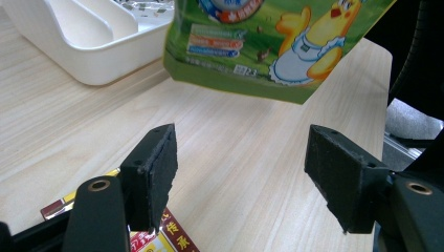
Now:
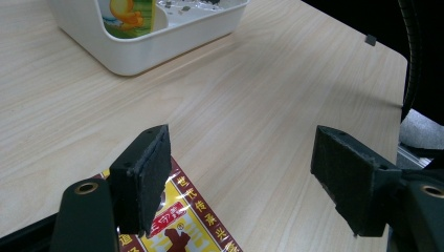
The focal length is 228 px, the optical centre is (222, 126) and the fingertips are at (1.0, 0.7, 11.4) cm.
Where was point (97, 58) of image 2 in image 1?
[64, 67]
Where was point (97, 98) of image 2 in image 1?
[65, 111]
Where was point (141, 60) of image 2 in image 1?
[112, 68]
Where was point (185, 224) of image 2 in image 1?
[155, 250]
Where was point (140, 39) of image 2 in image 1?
[107, 46]
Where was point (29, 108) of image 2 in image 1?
out of view
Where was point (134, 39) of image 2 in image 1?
[100, 46]
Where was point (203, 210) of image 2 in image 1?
[175, 232]
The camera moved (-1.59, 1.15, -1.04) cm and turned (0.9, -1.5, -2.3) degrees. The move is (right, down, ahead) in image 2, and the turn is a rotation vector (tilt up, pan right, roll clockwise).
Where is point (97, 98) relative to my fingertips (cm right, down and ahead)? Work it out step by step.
Match in image 1: (65, 111)
Lens distortion: small
Corrected for the turn = (65, 111) rotated by (-0.9, 1.5, 2.3) degrees = (74, 109)
Shift in x = 74 - 97 = -23 px
Pixels from centre = 74 - 222 = -148 px
Depth = (focal length · move right - pixels from centre · move ahead) / shift = (228 · (-1.59) - (-148) · (-1.04)) / (-23) = (-362.52 - 153.92) / (-23) = -516.44 / (-23) = 22.5 cm
Right of the camera = (x - centre x) · depth / focal length = (97 - 222) · 22.5 / 228 = -12.3 cm
Down from the camera = (y - centre y) · depth / focal length = (98 - 126) · 22.5 / 228 = -2.8 cm
Offset = (right, down, depth) - fingertips = (-12.3, -2.8, 22.5) - (1.0, 0.7, 11.4) = (-13.3, -3.5, 11.1) cm
Between the fingers? no
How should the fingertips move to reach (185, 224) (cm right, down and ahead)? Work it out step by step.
Match in image 1: (155, 250)
Lens distortion: small
Corrected for the turn = (155, 250) rotated by (-0.9, 1.5, 2.3) degrees = (156, 251)
Shift in x = 156 - 185 = -29 px
Pixels from centre = 156 - 222 = -66 px
Depth = (focal length · move right - pixels from centre · move ahead) / shift = (228 · (-1.59) - (-66) · (-1.04)) / (-29) = (-362.52 - 68.64) / (-29) = -431.16 / (-29) = 14.9 cm
Right of the camera = (x - centre x) · depth / focal length = (185 - 222) · 14.9 / 228 = -2.4 cm
Down from the camera = (y - centre y) · depth / focal length = (224 - 126) · 14.9 / 228 = 6.4 cm
Offset = (right, down, depth) - fingertips = (-2.4, 6.4, 14.9) - (1.0, 0.7, 11.4) = (-3.4, 5.7, 3.5) cm
Between the fingers? no
